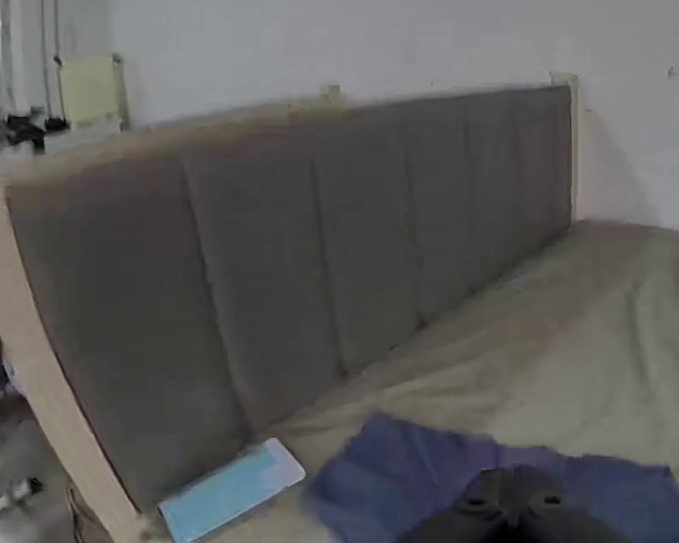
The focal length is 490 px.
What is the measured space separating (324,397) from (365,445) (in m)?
0.13

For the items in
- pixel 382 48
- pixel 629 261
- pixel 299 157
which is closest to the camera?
pixel 299 157

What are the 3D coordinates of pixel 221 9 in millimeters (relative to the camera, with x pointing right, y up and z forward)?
(-631, 1192, 2113)

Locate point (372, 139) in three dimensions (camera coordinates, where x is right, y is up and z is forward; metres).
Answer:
(0.037, 0.170, 0.625)

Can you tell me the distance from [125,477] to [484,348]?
1.629ft

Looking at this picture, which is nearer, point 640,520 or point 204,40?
point 640,520

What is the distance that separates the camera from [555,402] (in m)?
0.53

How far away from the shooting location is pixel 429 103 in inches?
27.38

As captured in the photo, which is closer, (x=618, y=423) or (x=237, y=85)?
(x=618, y=423)

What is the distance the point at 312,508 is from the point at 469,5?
1.28 meters

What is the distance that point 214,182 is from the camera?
48.9cm

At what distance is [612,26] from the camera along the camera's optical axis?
3.077 feet

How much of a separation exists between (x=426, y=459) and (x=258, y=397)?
20.9 centimetres

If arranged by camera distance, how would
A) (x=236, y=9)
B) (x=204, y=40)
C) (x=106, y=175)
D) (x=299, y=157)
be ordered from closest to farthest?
(x=106, y=175) < (x=299, y=157) < (x=236, y=9) < (x=204, y=40)

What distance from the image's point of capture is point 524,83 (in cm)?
116.8

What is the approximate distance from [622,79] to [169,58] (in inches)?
98.66

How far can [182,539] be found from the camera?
0.44 metres

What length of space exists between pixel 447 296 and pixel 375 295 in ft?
0.57

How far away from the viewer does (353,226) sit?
629 mm

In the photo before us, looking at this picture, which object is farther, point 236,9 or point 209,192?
point 236,9

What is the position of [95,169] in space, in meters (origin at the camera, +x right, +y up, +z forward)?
(-0.220, 0.085, 0.405)

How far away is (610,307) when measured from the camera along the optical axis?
698 mm

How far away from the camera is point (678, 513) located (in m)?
0.32
